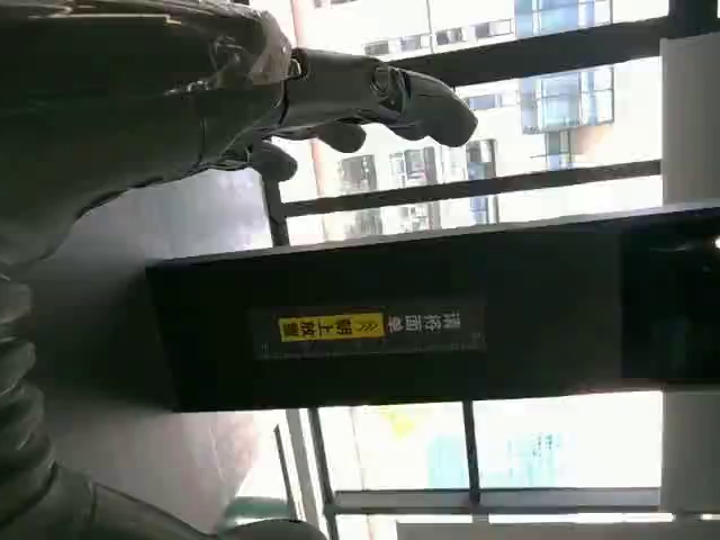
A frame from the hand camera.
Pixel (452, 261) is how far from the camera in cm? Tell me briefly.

Approximately 39.4 centimetres.

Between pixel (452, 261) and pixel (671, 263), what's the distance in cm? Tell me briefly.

approx 16.5 centimetres

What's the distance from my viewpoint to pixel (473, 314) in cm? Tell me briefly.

Depth: 39.8 centimetres.

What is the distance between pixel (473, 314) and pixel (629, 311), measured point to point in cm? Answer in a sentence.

They're about 12.1 centimetres apart.

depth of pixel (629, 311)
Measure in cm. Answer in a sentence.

It's about 37.7 centimetres away.

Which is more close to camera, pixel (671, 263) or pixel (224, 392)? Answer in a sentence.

The nearer one is pixel (671, 263).

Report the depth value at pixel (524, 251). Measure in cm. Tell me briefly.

38.3 centimetres.

